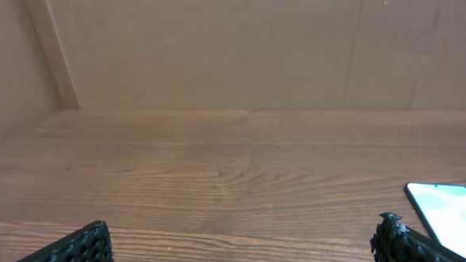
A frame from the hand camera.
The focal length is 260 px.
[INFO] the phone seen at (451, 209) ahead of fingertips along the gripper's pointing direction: 7 inches
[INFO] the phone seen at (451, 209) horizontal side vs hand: right
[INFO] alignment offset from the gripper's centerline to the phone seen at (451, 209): right by 10 inches; down by 5 inches
